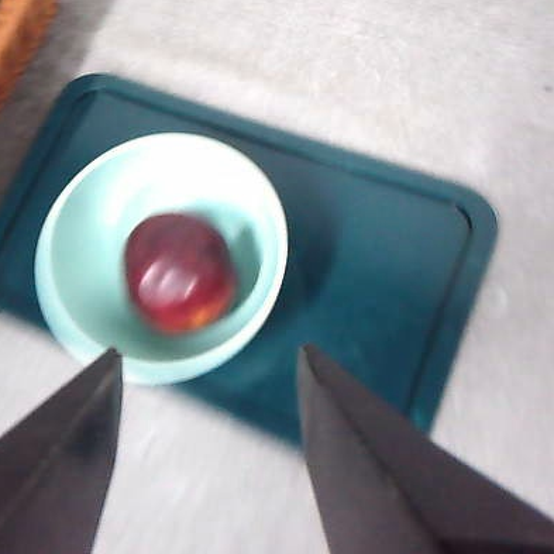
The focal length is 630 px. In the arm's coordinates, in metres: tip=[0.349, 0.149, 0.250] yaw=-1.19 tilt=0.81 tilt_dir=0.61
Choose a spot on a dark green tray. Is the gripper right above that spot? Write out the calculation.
Dark green tray: at (391, 244)
Where the gripper would land: (307, 445)
Gap right in the picture ≈ 0.051 m
Gap up in the picture ≈ 0.099 m
Picture right, in the arm's axes = (cos(yaw), sin(yaw)) = (cos(-1.19), sin(-1.19)) = (0.372, -0.928)
Picture up, in the arm's axes = (-sin(yaw), cos(yaw)) = (0.928, 0.372)
Move = gap right * picture right + gap up * picture up = 0.051 * (0.372, -0.928) + 0.099 * (0.928, 0.372) = (0.111, -0.011) m
Target = tip + move = (0.349, 0.149) + (0.111, -0.011) = (0.460, 0.138) m
Distance to move = sqrt(0.111^2 + (-0.011)^2) = 0.112 m
Lined up (within 0.02 m)? 0.112 >= 0.02, so no
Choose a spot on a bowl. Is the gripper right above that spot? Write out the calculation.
Bowl: at (169, 171)
Where the gripper would land: (307, 445)
Gap right in the picture ≈ -0.061 m
Gap up in the picture ≈ 0.134 m
Picture right, in the arm's axes = (cos(yaw), sin(yaw)) = (cos(-1.19), sin(-1.19)) = (0.372, -0.928)
Picture up, in the arm's axes = (-sin(yaw), cos(yaw)) = (0.928, 0.372)
Move = gap right * picture right + gap up * picture up = -0.061 * (0.372, -0.928) + 0.134 * (0.928, 0.372) = (0.102, 0.106) m
Target = tip + move = (0.349, 0.149) + (0.102, 0.106) = (0.451, 0.255) m
Distance to move = sqrt(0.102^2 + 0.106^2) = 0.147 m
Lined up (within 0.02 m)? 0.147 >= 0.02, so no
